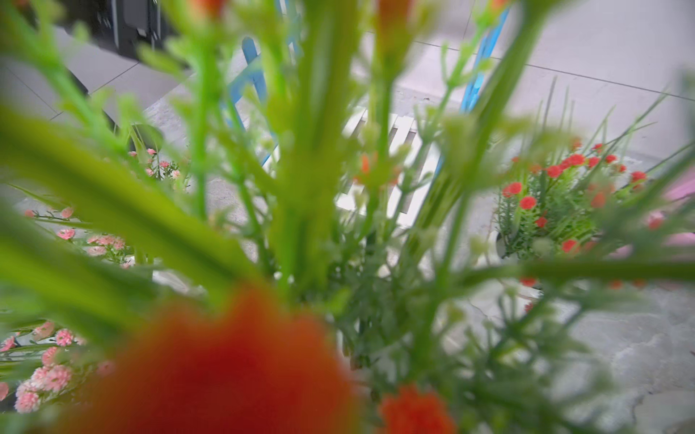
### From this vantage point, how far off is the spot at <350, 345>?
I'd estimate 6.4cm.

### Please estimate how far the spot at <590, 80> lies from the spot at <564, 31>.
Roughly 8.5cm in a straight line.

### Let me check the distance from the spot at <587, 53> to the spot at <622, 20>.
Estimated: 4.2cm.

### Camera-to-spot at <590, 80> range?
37.9cm from the camera.

